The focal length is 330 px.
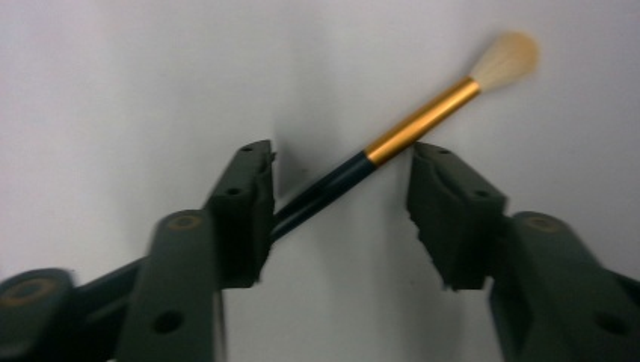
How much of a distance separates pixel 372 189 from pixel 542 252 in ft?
0.174

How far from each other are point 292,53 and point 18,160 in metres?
0.102

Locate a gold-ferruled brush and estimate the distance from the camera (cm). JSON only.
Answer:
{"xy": [411, 124], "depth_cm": 9.7}

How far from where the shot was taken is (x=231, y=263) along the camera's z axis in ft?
0.253

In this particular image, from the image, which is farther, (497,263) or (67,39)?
(67,39)

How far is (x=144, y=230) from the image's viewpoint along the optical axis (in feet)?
0.383

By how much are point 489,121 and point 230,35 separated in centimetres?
8.1

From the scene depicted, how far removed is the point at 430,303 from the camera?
116 millimetres

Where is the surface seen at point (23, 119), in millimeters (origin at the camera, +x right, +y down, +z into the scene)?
(-99, -20, 108)

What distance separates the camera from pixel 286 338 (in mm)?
125

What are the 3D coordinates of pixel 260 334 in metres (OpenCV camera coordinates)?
(-0.023, 0.059, 0.125)

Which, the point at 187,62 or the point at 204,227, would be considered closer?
the point at 204,227

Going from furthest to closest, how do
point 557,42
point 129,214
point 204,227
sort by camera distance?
point 129,214 → point 557,42 → point 204,227

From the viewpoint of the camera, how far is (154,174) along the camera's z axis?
0.362 ft

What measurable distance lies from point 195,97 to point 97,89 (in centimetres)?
3.2

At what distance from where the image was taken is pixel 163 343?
0.045m

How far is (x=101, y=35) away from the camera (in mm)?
99

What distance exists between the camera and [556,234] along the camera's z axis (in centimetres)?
6.5
